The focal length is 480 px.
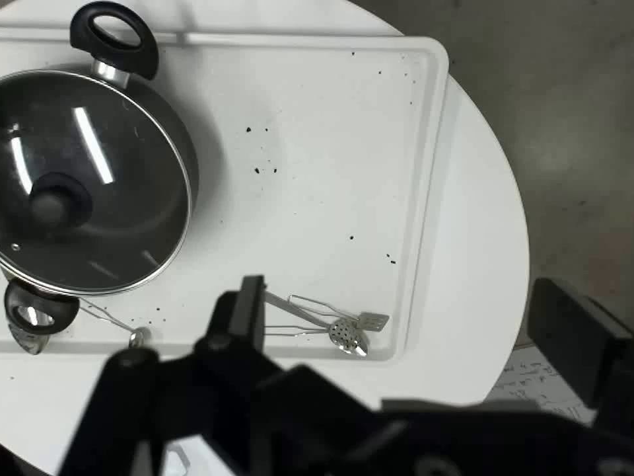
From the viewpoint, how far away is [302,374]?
0.319 ft

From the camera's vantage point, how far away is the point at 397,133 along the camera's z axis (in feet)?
1.90

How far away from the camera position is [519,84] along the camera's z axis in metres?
1.36

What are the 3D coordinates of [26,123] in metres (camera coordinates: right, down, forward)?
(-0.334, -0.131, 0.547)

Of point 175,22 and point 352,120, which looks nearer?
point 175,22

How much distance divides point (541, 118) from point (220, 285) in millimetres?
1143

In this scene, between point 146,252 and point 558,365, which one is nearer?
point 558,365

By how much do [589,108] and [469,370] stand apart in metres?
1.02

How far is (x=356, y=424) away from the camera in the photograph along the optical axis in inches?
3.31

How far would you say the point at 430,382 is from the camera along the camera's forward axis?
750mm

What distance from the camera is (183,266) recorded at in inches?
25.97

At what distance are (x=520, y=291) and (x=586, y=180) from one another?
1009 mm

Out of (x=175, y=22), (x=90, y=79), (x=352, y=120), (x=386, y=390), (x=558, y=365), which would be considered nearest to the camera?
(x=558, y=365)

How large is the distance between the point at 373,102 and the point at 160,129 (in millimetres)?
243

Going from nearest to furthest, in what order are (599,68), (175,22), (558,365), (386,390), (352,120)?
(558,365) → (175,22) → (352,120) → (386,390) → (599,68)

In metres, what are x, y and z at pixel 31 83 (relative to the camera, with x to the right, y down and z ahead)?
(-0.289, -0.156, 0.483)

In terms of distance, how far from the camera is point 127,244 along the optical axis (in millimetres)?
621

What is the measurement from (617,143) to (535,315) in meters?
1.55

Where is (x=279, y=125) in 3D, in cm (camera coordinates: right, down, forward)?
(-4.5, -13.2, 57.2)

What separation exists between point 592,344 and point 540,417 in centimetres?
4.4

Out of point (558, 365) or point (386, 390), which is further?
point (386, 390)

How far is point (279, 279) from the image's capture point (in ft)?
2.19

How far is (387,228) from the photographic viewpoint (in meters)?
0.63
